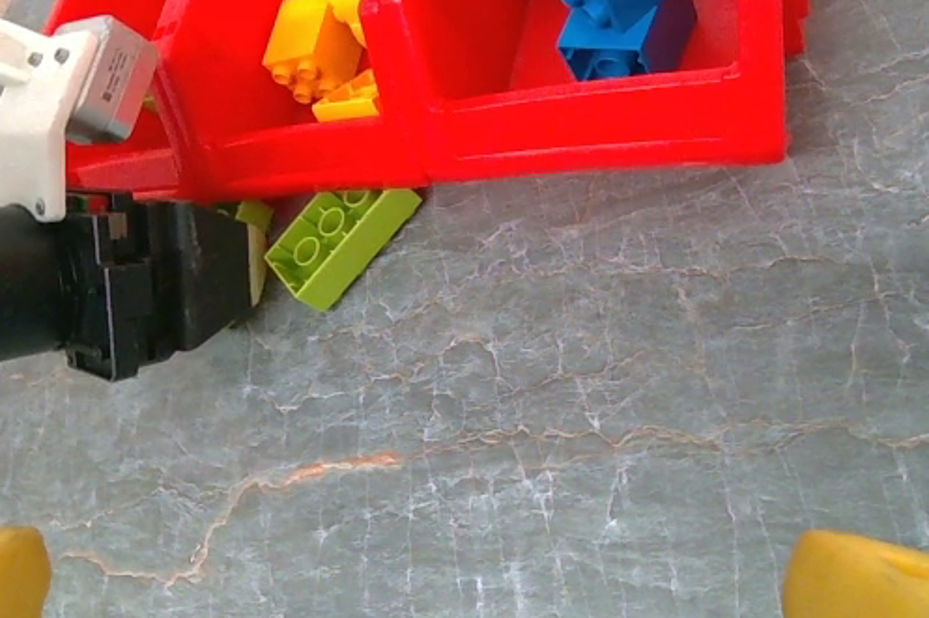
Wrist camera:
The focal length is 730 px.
Prompt: Cropping away the upper part of the picture bit by bit, which of the green lego @ [324, 251] or the blue lego @ [599, 53] is the last to remain? Return JSON.
Response: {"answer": "the green lego"}

Prompt: Which object has less sideways clearance from the picture's left border, the blue lego @ [599, 53] or the green lego @ [324, 251]? Return JSON.
Response: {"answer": "the green lego"}

Prompt: If someone looked at this image through the back of the sheet, on which side of the blue lego @ [599, 53] would they see the green lego @ [324, 251], right or left? Return JSON.
Response: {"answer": "right"}

